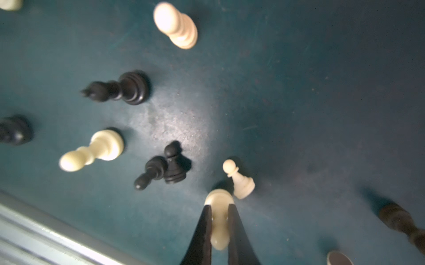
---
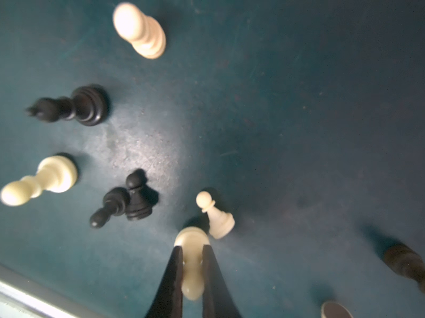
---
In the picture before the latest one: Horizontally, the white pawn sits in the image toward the left.
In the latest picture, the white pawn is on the left.
